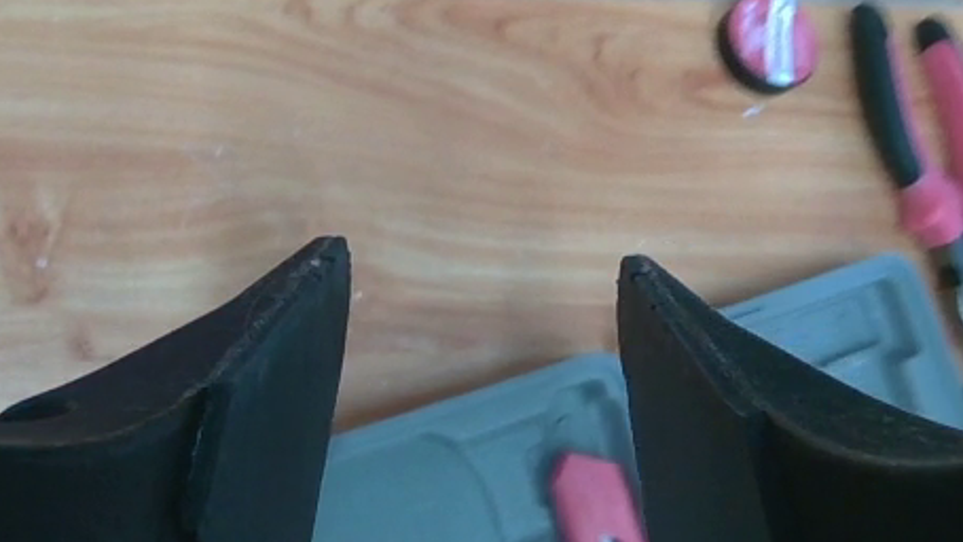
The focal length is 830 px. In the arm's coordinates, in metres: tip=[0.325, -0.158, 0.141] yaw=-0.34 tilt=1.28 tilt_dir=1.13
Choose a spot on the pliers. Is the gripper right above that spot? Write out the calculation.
Pliers: at (953, 210)
Where the gripper would land: (348, 364)
Error right in the image ≈ 0.233 m
Error up in the image ≈ 0.075 m
Image right, in the arm's axes = (cos(yaw), sin(yaw)) = (cos(-0.34), sin(-0.34)) = (0.943, -0.333)
Image up, in the arm's axes = (-sin(yaw), cos(yaw)) = (0.333, 0.943)
Move = error right × image right + error up × image up = 0.233 × (0.943, -0.333) + 0.075 × (0.333, 0.943) = (0.245, -0.007) m
Goal = tip + move = (0.325, -0.158) + (0.245, -0.007) = (0.570, -0.165) m
Length of the move = √(0.245² + (-0.007)²) = 0.245 m
Lined up (within 0.02 m)? 0.245 ≥ 0.02, so no
